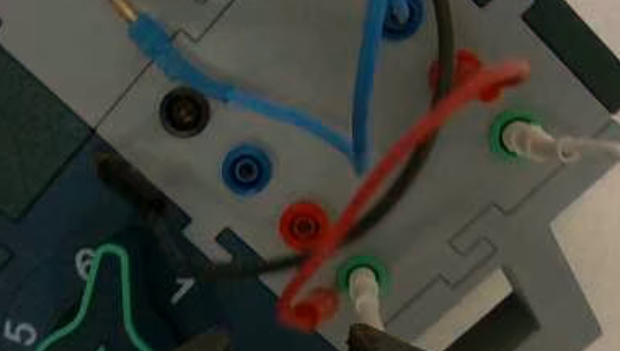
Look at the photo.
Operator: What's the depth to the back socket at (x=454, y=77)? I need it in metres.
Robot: 0.187m
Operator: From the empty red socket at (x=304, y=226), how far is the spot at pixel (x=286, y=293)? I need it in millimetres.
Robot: 21mm
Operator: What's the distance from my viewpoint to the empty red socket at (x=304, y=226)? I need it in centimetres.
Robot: 19.6cm
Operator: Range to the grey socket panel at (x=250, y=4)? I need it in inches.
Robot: 7.3in
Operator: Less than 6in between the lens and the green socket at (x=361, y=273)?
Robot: no
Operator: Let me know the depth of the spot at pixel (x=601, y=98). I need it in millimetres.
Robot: 191mm
